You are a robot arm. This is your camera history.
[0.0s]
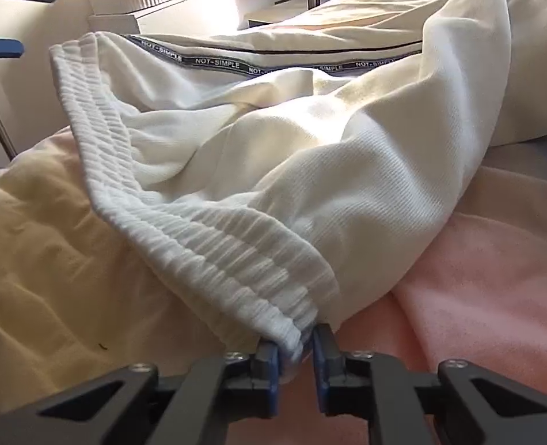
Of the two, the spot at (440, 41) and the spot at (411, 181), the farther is the spot at (440, 41).
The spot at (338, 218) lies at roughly 0.160m from the camera.
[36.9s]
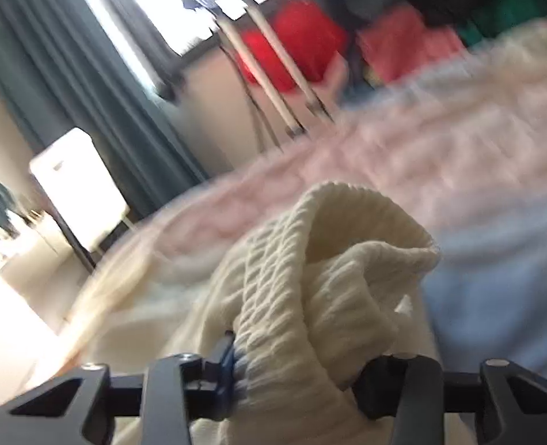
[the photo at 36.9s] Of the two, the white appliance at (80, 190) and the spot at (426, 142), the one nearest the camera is the spot at (426, 142).
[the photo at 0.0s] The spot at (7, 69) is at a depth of 1.272m.
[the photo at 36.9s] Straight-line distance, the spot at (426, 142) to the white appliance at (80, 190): 1.307m.
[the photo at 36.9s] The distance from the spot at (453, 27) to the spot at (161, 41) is 1.307m.
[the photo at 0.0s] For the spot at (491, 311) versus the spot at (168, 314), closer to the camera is the spot at (491, 311).
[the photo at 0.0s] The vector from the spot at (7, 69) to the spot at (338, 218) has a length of 1.593m.
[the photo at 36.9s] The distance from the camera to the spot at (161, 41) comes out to 1.837m.
